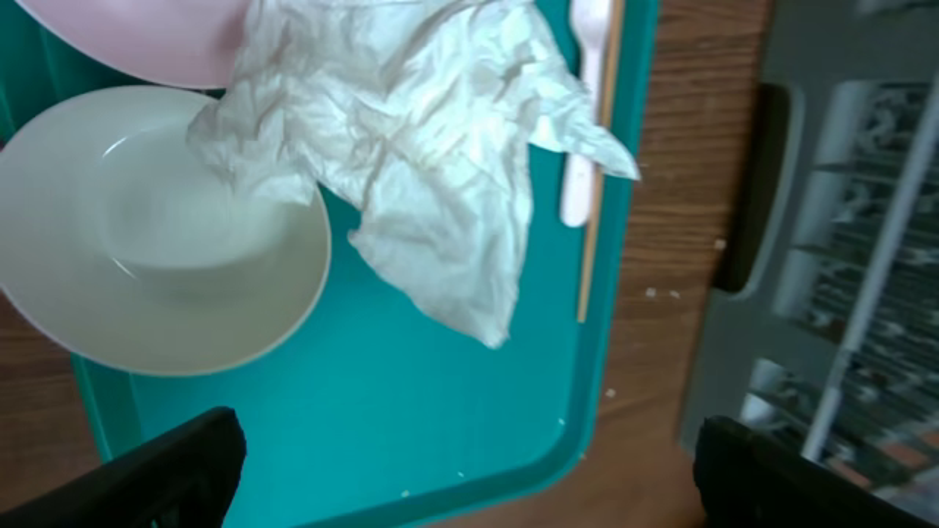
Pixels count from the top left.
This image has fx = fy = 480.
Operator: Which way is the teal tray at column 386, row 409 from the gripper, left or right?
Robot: I'm going with left.
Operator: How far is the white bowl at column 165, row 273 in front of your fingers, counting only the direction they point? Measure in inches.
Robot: 5.3 inches or so.
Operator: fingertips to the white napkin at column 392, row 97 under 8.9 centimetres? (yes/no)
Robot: no
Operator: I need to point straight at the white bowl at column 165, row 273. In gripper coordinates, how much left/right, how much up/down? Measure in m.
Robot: You'd move 0.148 metres left and 0.033 metres down.
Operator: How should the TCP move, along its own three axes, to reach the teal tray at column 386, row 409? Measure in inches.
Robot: It's 2.1 inches left, 5.8 inches down and 6.5 inches forward in the gripper's frame.
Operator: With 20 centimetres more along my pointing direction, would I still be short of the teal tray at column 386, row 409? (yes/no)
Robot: no
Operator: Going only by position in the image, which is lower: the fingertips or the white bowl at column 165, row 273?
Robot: In the image, the fingertips appear lower than the white bowl at column 165, row 273.
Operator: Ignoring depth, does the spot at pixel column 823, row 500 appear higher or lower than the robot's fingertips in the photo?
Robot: The spot at pixel column 823, row 500 is lower in the photo.
